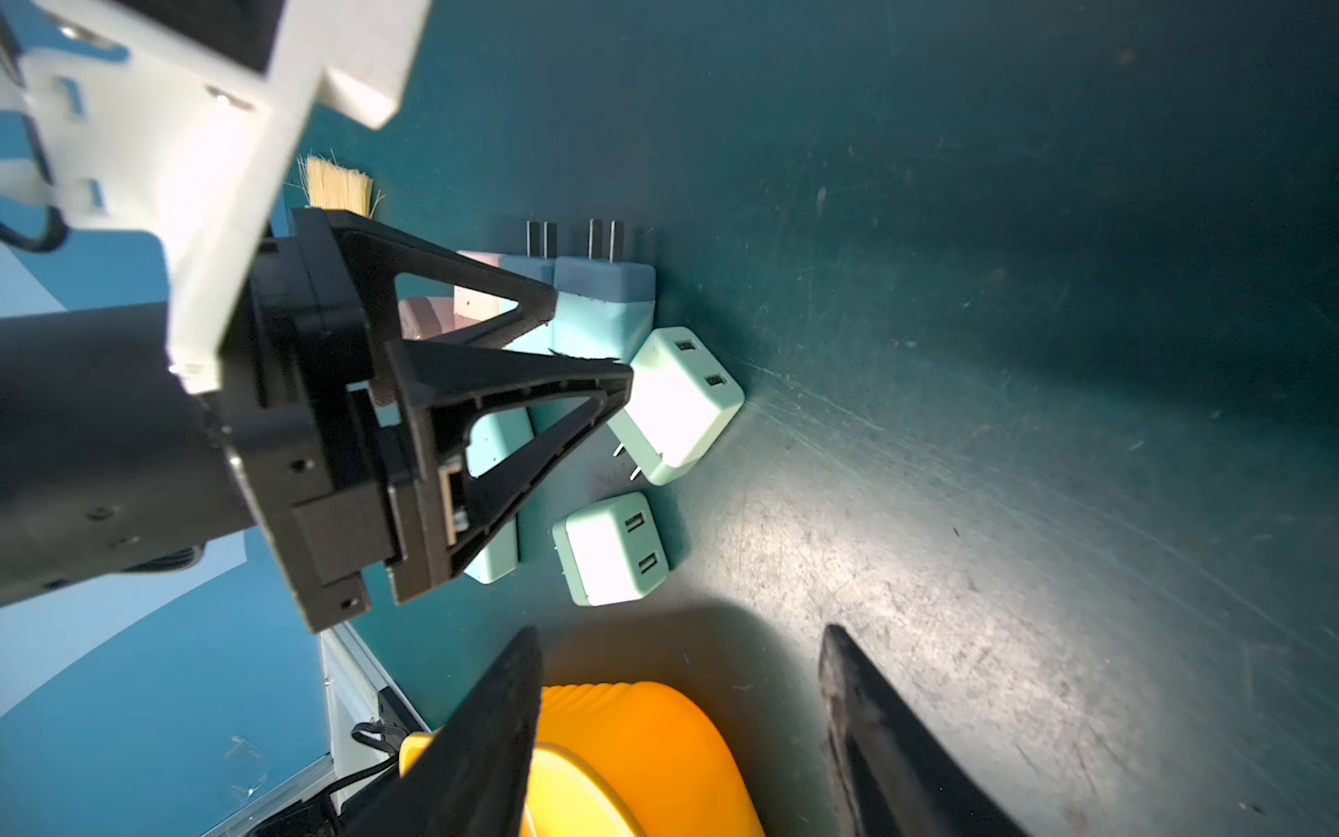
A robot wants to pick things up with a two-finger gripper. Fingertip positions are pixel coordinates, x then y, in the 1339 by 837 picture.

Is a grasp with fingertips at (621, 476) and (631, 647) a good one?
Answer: No

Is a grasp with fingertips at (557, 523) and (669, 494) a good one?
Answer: No

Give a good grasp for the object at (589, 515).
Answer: [[601, 460], [645, 620]]

